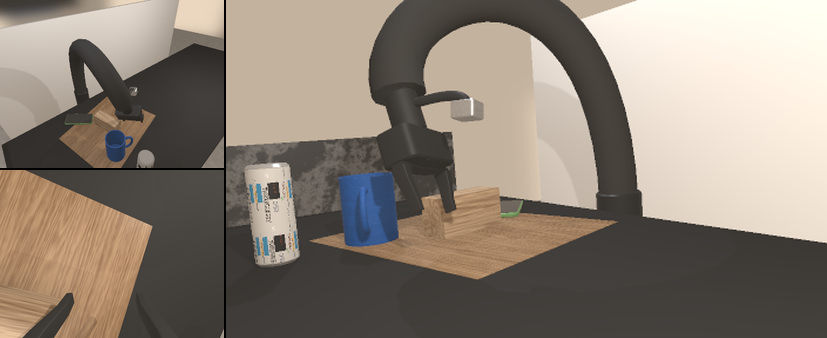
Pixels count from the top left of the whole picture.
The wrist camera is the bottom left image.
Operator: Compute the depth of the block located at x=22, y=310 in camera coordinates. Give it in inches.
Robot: 4.3 inches
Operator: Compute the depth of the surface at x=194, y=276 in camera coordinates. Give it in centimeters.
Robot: 20.9 centimeters
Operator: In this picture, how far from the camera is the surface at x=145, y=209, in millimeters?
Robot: 189 millimeters
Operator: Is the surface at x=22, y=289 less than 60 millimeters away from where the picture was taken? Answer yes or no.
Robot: no
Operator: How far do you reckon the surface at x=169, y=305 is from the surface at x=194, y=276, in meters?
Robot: 0.085 meters
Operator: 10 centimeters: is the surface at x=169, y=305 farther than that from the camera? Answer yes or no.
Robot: yes
